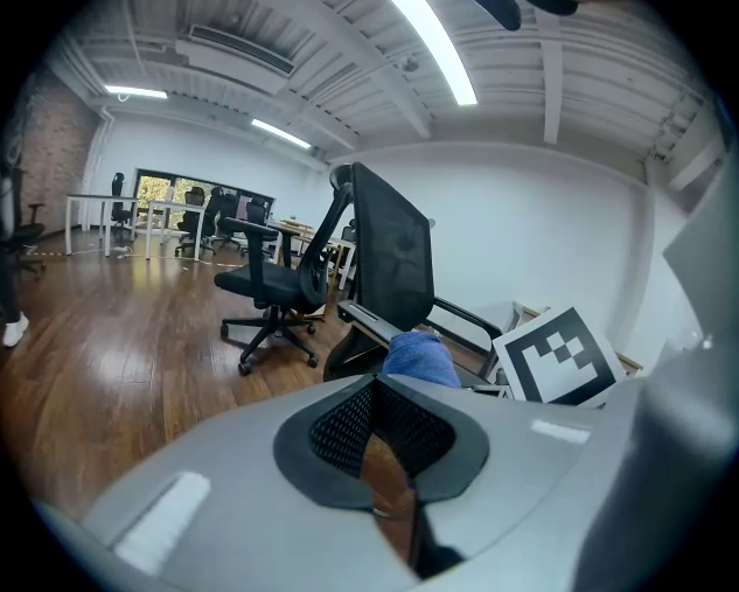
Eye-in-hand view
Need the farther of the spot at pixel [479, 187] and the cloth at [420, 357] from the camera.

The spot at pixel [479, 187] is further.

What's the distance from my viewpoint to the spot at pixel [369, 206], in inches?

It's about 15.3 inches away.

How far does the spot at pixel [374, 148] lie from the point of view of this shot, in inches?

Roughly 105.8 inches.

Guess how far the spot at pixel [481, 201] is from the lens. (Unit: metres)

About 1.801 metres.

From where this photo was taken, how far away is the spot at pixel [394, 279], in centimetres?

49.8 centimetres, roughly.

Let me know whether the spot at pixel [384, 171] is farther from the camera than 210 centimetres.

yes

